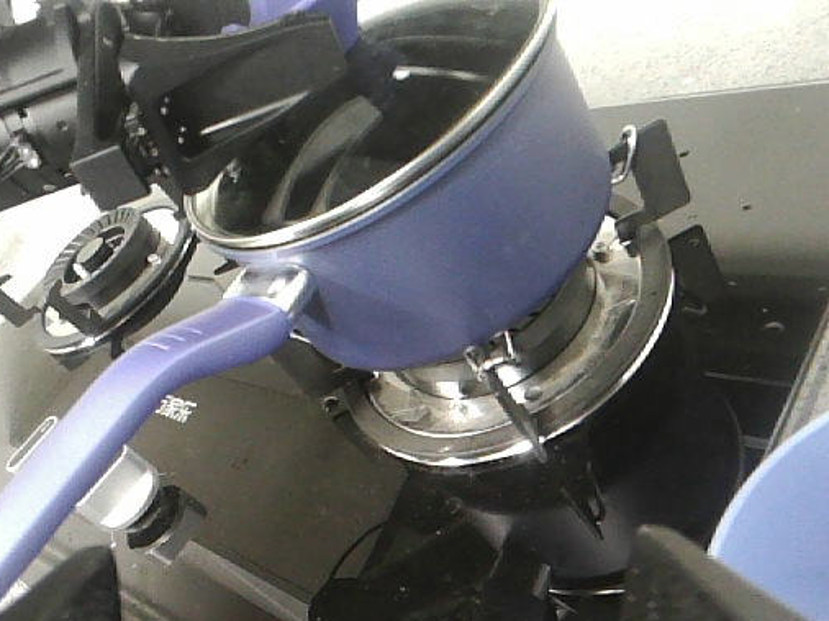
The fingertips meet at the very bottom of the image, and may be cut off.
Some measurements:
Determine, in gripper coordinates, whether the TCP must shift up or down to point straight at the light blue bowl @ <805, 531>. down
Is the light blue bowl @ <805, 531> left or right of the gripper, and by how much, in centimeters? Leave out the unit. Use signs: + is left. -11.7
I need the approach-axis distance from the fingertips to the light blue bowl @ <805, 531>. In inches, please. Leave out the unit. 3.6
